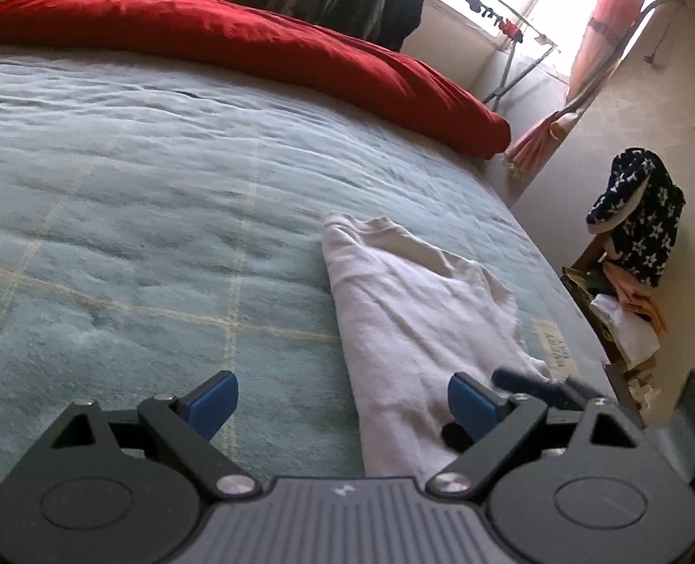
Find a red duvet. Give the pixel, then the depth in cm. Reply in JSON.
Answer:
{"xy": [230, 37], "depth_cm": 55.9}

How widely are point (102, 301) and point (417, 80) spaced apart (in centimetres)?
83.7

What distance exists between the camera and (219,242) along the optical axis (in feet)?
0.897

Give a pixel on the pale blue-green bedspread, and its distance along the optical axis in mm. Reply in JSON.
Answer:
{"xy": [126, 214], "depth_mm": 245}

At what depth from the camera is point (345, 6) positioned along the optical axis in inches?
47.63

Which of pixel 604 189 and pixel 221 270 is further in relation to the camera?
pixel 604 189

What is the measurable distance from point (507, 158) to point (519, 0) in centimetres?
137.9

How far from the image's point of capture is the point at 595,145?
4.542 ft

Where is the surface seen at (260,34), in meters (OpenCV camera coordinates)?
(-0.171, -0.494, 0.596)

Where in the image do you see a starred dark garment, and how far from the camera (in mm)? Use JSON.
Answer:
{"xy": [639, 214], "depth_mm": 913}

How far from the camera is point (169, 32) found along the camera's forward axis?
0.506 meters

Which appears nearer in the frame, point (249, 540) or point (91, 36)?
point (249, 540)

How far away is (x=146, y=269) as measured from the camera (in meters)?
0.223

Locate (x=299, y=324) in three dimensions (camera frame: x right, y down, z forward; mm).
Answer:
(-34, 30, 254)

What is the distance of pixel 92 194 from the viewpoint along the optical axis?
0.241 meters

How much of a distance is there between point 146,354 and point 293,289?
123 millimetres

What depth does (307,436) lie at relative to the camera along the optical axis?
0.198 m

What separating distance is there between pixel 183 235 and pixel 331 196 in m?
0.185

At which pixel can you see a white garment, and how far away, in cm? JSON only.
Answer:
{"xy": [412, 322], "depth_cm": 26.9}

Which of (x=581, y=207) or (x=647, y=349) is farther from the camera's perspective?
(x=581, y=207)

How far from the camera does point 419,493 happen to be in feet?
0.183
